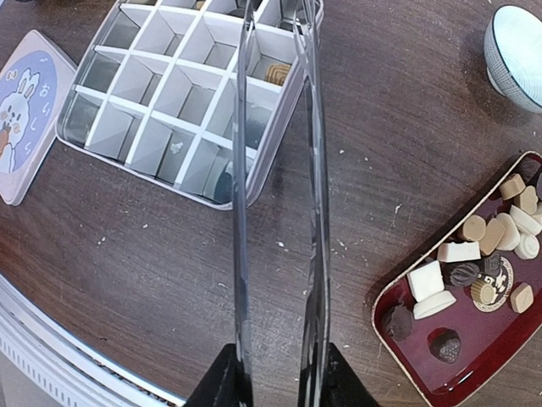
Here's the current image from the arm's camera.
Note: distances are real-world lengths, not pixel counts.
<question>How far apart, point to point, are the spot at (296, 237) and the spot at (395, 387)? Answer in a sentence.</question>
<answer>The spot at (296, 237) and the spot at (395, 387) sit about 17.8 centimeters from each other.</answer>
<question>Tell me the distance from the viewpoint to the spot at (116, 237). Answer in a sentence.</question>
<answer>From the lens, the spot at (116, 237) is about 23.9 centimeters away.</answer>
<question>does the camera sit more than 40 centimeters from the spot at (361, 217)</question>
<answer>no</answer>
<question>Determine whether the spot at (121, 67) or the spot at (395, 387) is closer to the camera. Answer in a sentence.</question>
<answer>Depth-wise, of the spot at (121, 67) and the spot at (395, 387), the nearer is the spot at (121, 67).</answer>
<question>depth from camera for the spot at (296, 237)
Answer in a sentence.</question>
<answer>The spot at (296, 237) has a depth from the camera of 23.0 centimeters.</answer>
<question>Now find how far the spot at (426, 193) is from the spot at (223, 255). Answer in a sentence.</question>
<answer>The Euclidean distance from the spot at (223, 255) to the spot at (426, 193) measures 18.1 centimeters.</answer>
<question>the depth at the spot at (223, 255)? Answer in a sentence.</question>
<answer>In this image, the depth of the spot at (223, 255) is roughly 23.3 centimeters.</answer>
